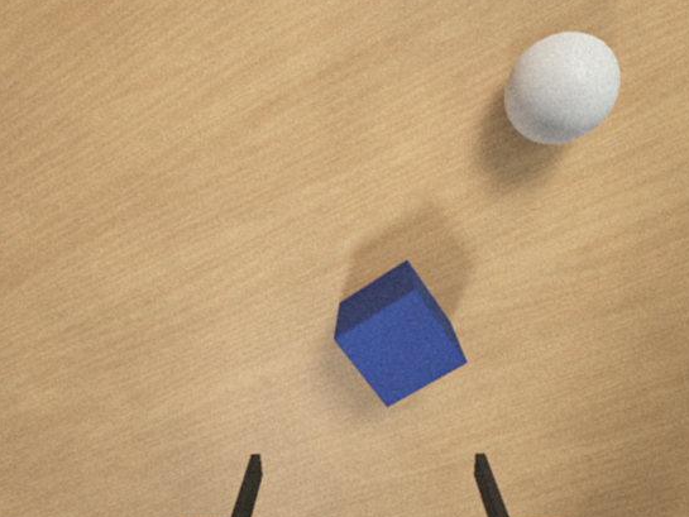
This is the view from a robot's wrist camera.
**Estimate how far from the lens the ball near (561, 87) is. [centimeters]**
Approx. 16.6 centimetres.

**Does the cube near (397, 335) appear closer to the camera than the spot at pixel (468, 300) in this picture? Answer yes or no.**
Yes.

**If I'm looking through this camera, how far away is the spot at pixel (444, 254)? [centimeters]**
Approx. 23.1 centimetres.

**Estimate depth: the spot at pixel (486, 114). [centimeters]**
Approx. 20.9 centimetres.

